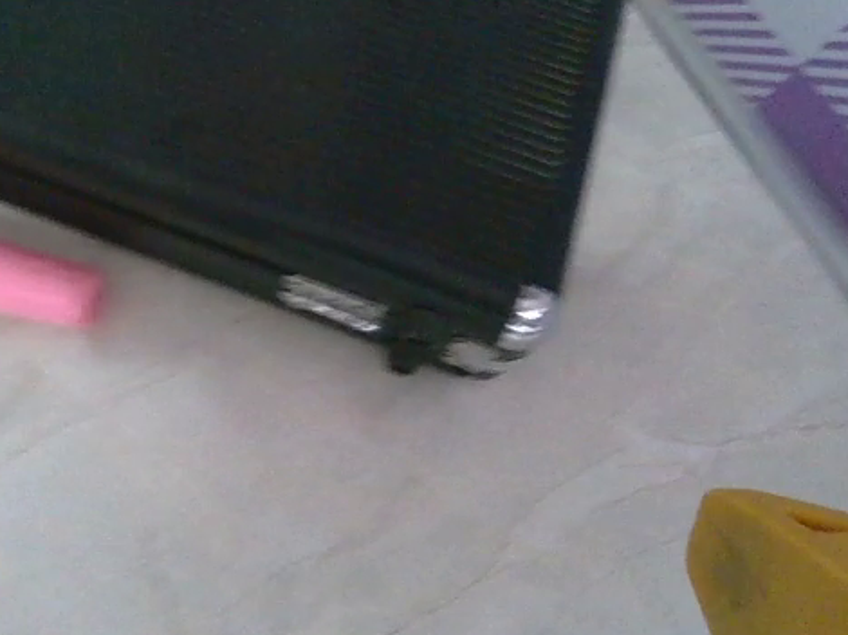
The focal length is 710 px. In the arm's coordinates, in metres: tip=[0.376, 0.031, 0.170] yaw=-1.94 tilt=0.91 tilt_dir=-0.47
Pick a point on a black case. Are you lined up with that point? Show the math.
Black case: at (294, 65)
Where the gripper would land if it went straight down: (274, 575)
Offset right in the image: about -0.001 m
Offset up in the image: about 0.147 m
Image right, in the arm's axes = (cos(yaw), sin(yaw)) = (cos(-1.94), sin(-1.94)) = (-0.361, -0.933)
Image up, in the arm's axes = (-sin(yaw), cos(yaw)) = (0.933, -0.361)
Move = offset right * image right + offset up * image up = -0.001 * (-0.361, -0.933) + 0.147 * (0.933, -0.361) = (0.138, -0.052) m
Target = tip + move = (0.376, 0.031) + (0.138, -0.052) = (0.514, -0.021) m
Distance to move = sqrt(0.138^2 + (-0.052)^2) = 0.147 m
Lined up (within 0.02 m)? 0.147 >= 0.02, so no
